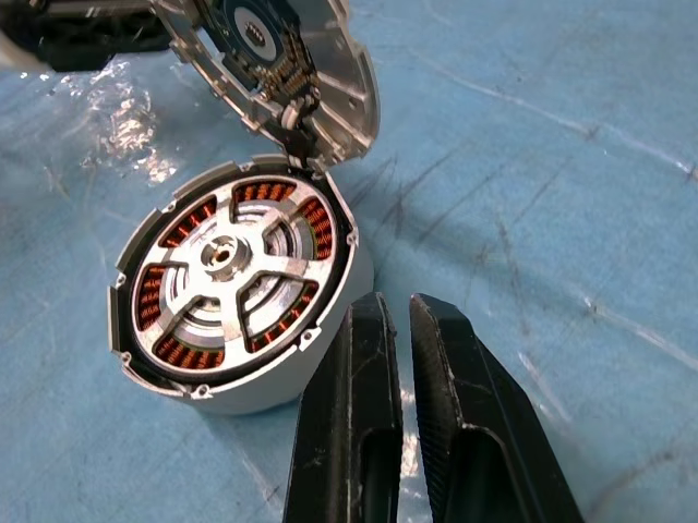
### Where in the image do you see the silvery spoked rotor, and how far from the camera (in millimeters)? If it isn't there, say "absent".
(227,263), 142 mm

